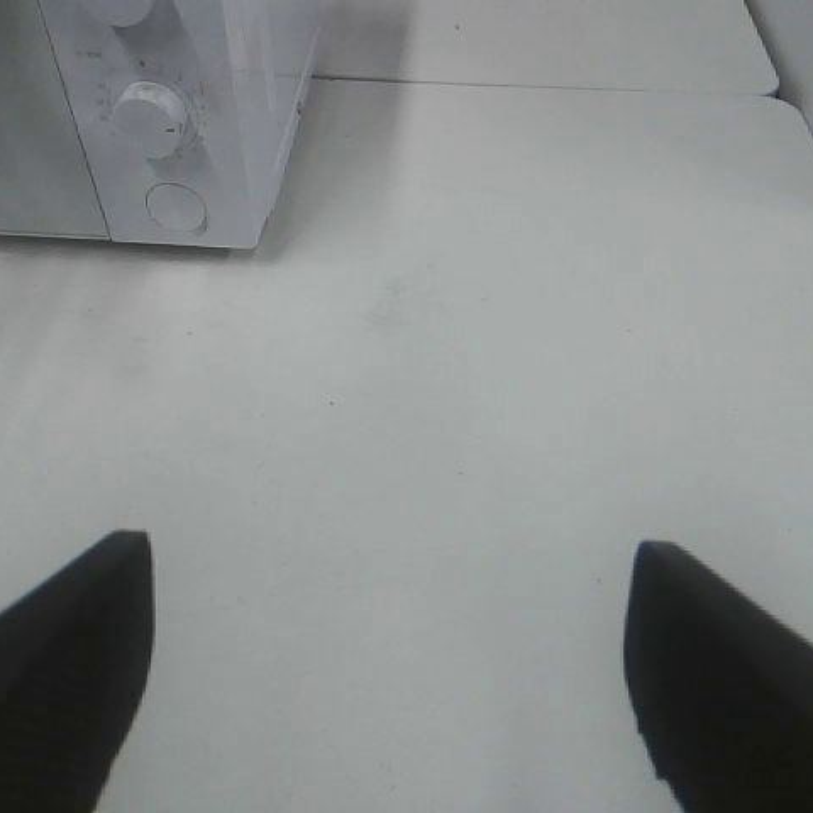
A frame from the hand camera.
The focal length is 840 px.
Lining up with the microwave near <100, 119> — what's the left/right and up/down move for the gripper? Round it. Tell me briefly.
Roughly 15 centimeters to the left and 4 centimeters up.

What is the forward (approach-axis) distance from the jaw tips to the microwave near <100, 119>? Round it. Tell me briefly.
Around 38 centimeters to go.

